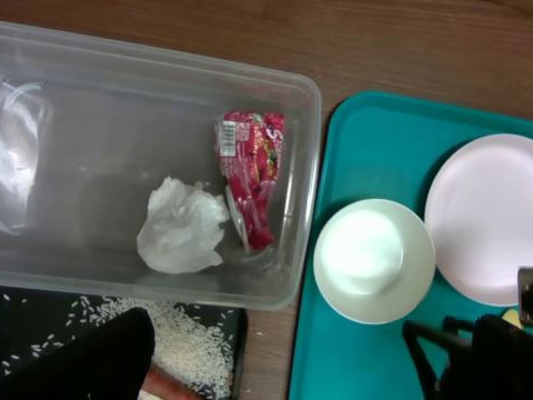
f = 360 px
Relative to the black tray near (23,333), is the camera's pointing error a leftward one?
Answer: no
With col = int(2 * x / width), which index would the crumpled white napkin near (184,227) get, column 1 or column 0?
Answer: column 0
